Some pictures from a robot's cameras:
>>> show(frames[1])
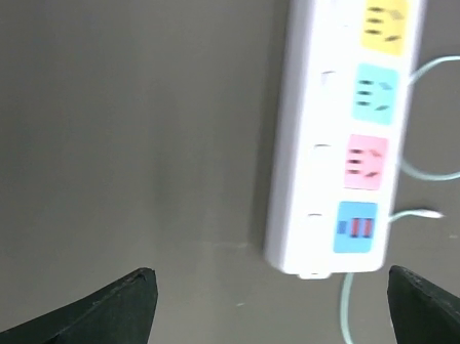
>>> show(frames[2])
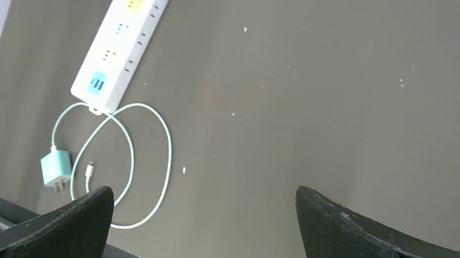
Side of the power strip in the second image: left.
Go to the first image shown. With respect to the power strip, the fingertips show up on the left side of the frame.
